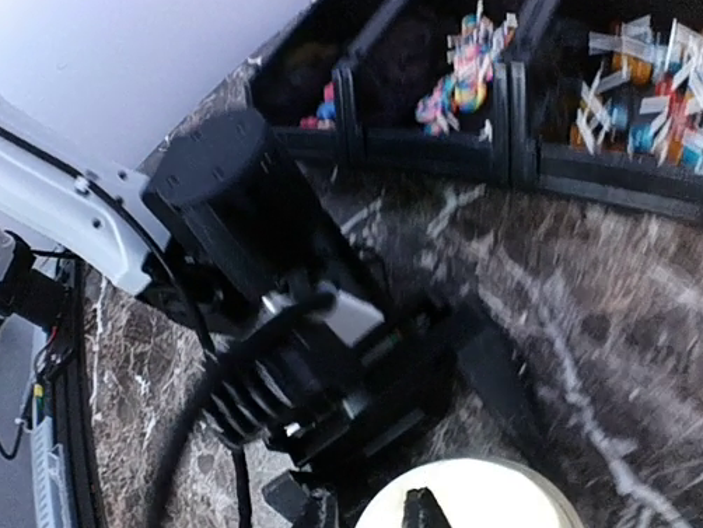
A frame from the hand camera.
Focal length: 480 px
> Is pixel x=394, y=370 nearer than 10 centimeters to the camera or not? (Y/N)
N
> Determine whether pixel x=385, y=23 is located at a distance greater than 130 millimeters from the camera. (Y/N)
Y
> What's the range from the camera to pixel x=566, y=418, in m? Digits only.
0.198
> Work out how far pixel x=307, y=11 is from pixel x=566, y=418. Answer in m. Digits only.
0.391
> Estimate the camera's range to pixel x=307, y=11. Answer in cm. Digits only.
40.1
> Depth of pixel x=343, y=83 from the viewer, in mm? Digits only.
301
